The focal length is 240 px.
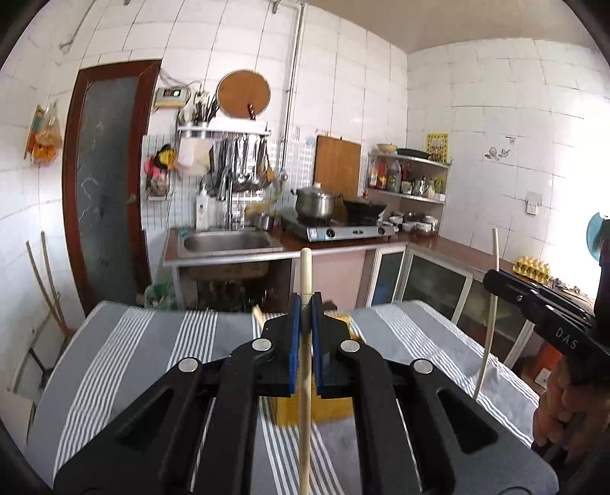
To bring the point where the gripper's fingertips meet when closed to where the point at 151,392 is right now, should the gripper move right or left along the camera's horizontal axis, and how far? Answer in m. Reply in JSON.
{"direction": "left", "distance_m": 0.046}

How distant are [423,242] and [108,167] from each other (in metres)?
2.226

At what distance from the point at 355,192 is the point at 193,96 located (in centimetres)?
144.7

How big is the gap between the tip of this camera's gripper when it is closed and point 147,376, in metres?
0.412

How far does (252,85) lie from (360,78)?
100.5 cm

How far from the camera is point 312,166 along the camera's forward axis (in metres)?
1.699

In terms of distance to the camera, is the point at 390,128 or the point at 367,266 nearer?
the point at 367,266

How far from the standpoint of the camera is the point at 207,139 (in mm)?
1193

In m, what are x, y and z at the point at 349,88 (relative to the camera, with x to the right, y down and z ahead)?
(0.377, -1.301, 1.654)

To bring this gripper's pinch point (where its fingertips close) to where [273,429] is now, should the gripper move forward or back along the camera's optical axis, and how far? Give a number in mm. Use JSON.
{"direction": "forward", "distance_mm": 152}

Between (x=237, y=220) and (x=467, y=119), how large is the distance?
2.074 m

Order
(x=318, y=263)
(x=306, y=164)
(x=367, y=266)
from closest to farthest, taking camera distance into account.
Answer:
(x=318, y=263), (x=367, y=266), (x=306, y=164)

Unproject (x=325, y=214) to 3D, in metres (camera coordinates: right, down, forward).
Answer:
(0.123, -0.169, 1.387)

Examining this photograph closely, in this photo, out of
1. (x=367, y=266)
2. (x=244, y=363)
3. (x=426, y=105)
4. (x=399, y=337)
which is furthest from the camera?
(x=426, y=105)

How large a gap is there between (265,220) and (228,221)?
241mm

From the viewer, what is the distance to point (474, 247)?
1.597m

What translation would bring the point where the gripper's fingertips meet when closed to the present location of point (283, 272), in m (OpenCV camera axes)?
(-0.113, 0.122, 1.119)

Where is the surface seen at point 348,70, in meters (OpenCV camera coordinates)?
(0.377, -1.483, 1.596)

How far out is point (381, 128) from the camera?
1.924m

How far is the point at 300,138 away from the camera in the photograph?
1.586 metres

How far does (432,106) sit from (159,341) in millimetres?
2582

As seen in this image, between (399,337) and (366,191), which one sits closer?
(399,337)

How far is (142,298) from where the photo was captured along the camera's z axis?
112.5 centimetres

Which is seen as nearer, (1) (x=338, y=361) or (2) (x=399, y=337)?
(1) (x=338, y=361)

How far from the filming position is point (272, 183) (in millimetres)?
1570

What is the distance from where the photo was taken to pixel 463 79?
4.513 feet

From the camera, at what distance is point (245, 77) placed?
124.5 centimetres
